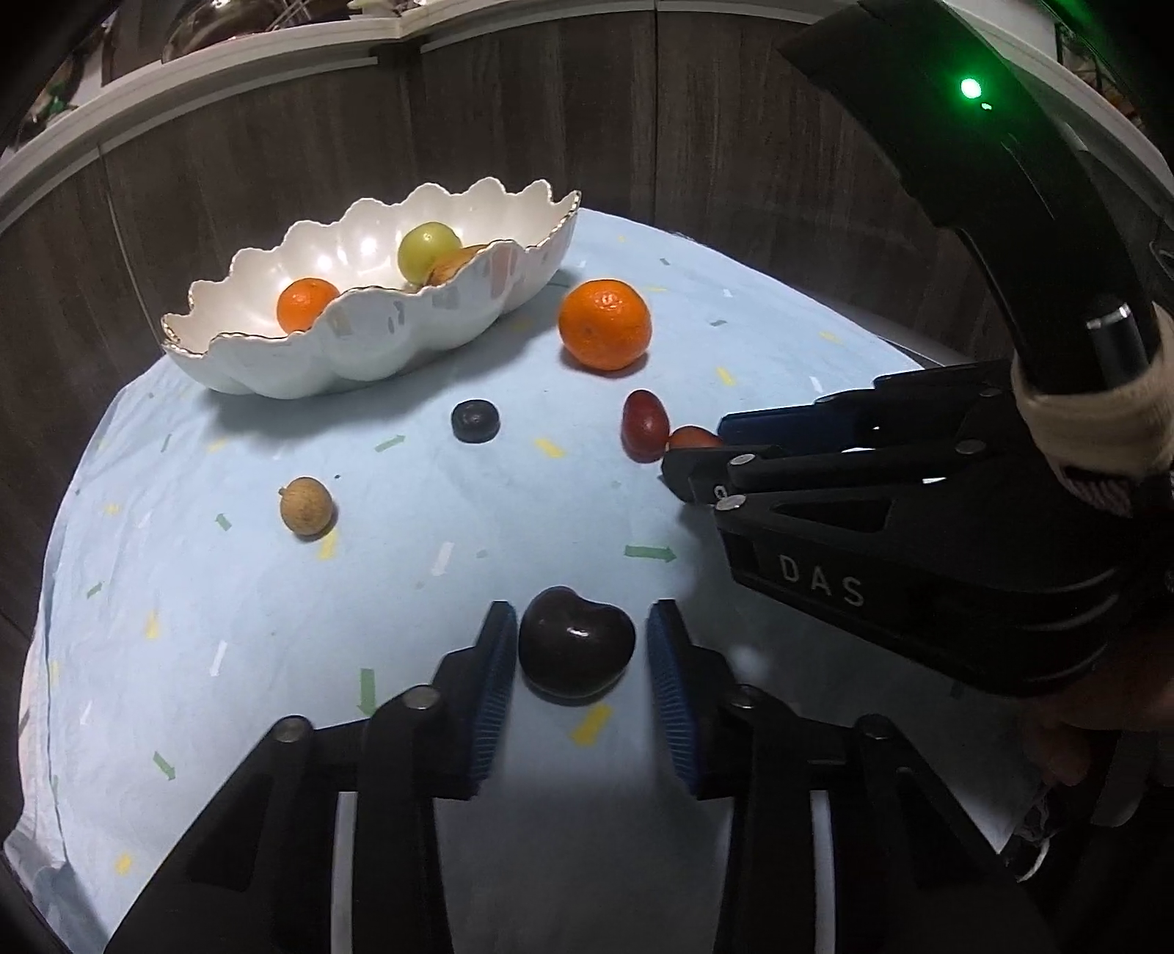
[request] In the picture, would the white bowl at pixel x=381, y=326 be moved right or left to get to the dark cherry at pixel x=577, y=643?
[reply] right
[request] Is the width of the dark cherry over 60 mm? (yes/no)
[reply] No
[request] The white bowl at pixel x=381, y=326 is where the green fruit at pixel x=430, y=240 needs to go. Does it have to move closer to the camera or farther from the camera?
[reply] closer
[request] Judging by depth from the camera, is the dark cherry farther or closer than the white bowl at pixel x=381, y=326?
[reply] closer
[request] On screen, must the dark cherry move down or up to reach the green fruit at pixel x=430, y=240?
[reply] up
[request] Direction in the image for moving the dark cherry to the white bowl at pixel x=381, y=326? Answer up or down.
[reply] up
